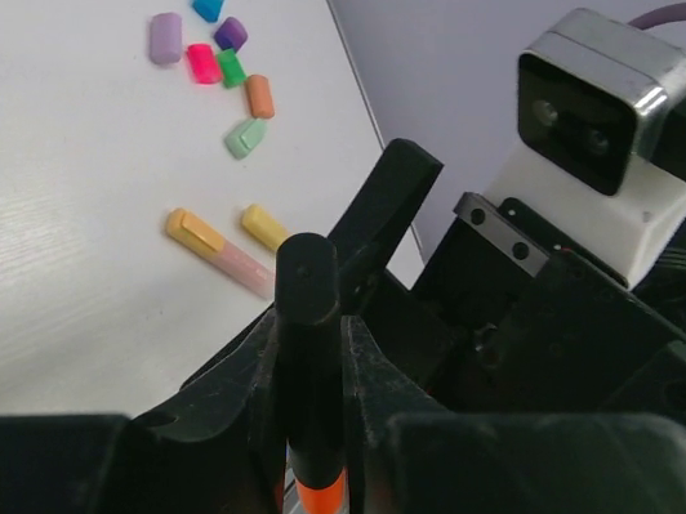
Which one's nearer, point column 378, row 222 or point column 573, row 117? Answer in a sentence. It's point column 573, row 117.
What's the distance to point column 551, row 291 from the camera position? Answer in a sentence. It's about 0.162 metres away.
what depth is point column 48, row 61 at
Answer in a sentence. Point column 48, row 61 sits about 0.330 metres away.
